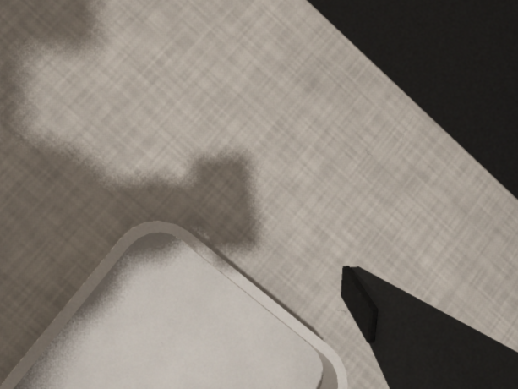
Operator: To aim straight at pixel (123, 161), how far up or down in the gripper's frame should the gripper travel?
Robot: Up by 0.005 m
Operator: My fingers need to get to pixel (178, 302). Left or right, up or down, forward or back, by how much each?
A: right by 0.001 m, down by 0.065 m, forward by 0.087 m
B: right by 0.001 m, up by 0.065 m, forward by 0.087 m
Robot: A: right by 0.001 m, down by 0.065 m, forward by 0.087 m
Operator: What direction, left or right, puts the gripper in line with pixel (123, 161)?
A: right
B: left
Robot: B: left
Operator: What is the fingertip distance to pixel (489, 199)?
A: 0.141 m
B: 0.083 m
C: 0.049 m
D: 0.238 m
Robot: D: 0.238 m
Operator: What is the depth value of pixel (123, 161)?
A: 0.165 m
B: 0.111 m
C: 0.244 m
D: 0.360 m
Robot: C: 0.244 m
